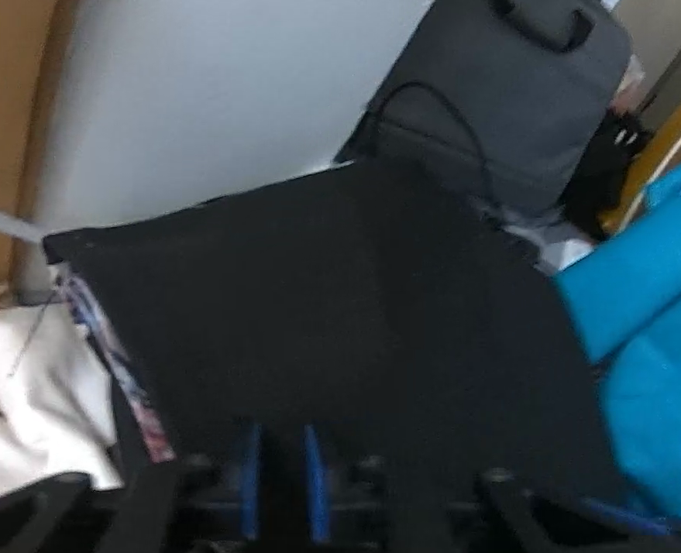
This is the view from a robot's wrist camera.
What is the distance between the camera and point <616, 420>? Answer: Somewhere near 0.333 m.
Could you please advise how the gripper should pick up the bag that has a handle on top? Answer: Grasp it by its top handle and lift slowly, keeping clear of the thin cable in front of it.
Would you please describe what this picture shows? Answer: A slightly blurry view over a gripper shows a large black surface with a bag standing behind it against a pale wall, and fabric-like items on either side.
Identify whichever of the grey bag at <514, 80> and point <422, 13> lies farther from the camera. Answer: The grey bag at <514, 80> is farther.
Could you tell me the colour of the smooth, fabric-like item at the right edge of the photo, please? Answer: It is bright turquoise blue.
